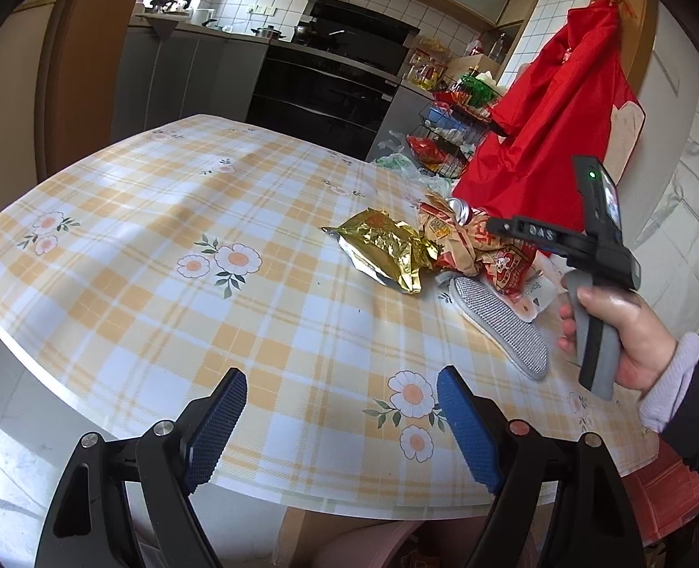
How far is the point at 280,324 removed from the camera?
0.642 ft

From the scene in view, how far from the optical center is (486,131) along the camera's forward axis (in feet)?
3.96

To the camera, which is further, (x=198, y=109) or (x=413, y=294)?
(x=198, y=109)

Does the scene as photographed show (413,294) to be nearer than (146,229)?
No

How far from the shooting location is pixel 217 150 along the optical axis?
1.224 ft

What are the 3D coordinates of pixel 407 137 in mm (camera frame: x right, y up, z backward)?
(327, 811, -1422)

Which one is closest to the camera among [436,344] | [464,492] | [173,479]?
[173,479]

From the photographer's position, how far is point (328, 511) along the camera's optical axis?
0.391 feet

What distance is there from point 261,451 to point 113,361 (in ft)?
0.33

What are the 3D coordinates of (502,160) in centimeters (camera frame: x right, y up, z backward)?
(38.8, 31.3, -60.4)

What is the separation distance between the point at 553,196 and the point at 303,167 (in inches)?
23.12

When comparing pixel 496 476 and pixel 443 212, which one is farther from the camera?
pixel 443 212

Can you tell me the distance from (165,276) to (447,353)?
0.24m

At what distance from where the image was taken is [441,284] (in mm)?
322

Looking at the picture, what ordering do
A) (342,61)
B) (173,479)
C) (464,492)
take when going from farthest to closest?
(342,61)
(464,492)
(173,479)

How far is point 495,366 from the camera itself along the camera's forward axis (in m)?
0.25

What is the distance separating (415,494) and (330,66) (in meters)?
2.03

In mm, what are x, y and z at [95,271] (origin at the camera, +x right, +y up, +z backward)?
(-191, 11, -153)

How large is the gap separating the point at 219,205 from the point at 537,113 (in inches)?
27.33

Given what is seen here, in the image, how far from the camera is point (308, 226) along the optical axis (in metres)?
0.30

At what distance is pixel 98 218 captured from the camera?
188 mm

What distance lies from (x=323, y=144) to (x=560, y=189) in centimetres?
165.3

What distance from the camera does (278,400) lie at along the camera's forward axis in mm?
154
